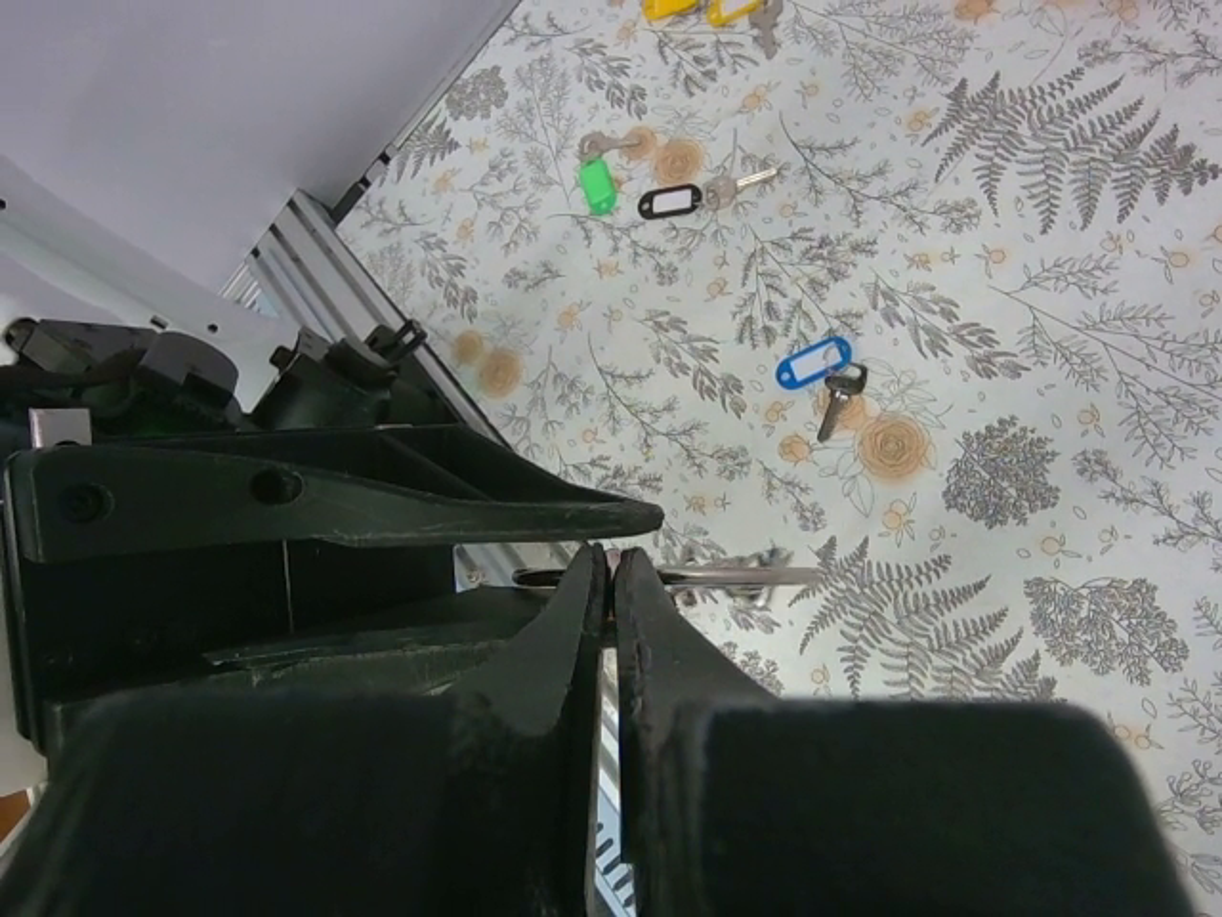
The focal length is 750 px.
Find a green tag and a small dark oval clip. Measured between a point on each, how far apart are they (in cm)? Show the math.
Green tag: at (596, 180), depth: about 56.6 cm
Small dark oval clip: at (663, 201), depth: about 53.7 cm
Gap in the image plane: about 5.5 cm
Depth gap = 56.6 - 53.7 = 2.9 cm
Straight-line distance = sqrt(gap in the image plane^2 + depth gap^2) = sqrt(5.5^2 + 2.9^2) = 6.2 cm
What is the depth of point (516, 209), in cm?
59.7
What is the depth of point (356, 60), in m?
0.670
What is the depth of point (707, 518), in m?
0.477
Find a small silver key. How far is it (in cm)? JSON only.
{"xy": [766, 29], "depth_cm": 53.2}
